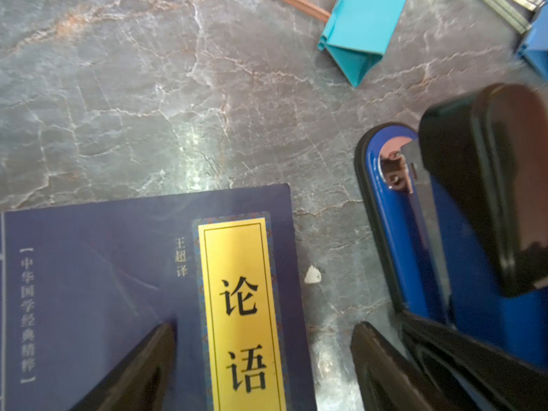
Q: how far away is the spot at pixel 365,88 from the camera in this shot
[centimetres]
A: 13.4 cm.
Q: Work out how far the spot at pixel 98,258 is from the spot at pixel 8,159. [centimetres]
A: 6.0 cm.
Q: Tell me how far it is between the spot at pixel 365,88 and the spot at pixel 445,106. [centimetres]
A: 5.8 cm.
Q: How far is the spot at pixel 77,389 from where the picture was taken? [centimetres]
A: 9.4 cm.
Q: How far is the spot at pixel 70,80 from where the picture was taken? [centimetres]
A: 10.6 cm.
